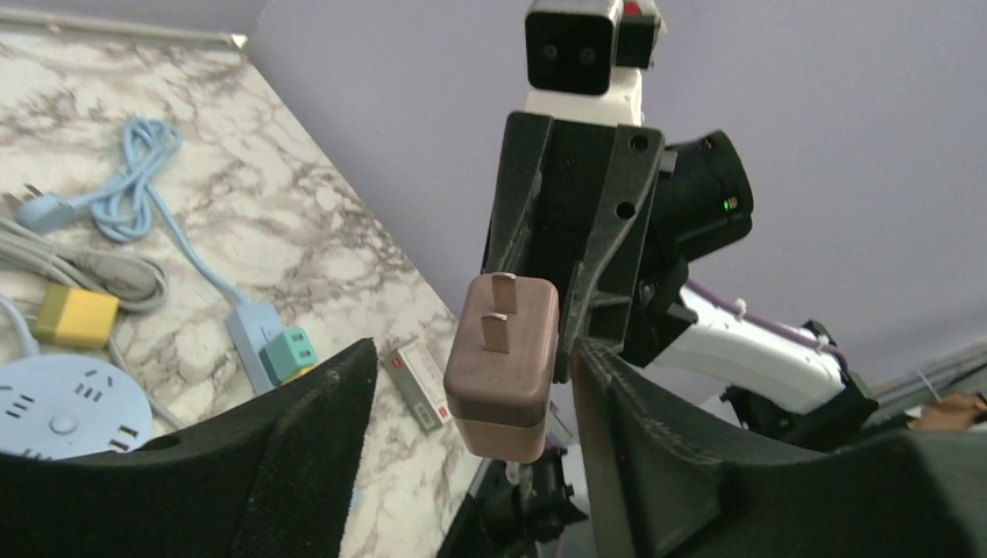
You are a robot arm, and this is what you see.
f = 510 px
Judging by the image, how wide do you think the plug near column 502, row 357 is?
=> Roughly 28mm
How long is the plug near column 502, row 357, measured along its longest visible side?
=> Roughly 55mm
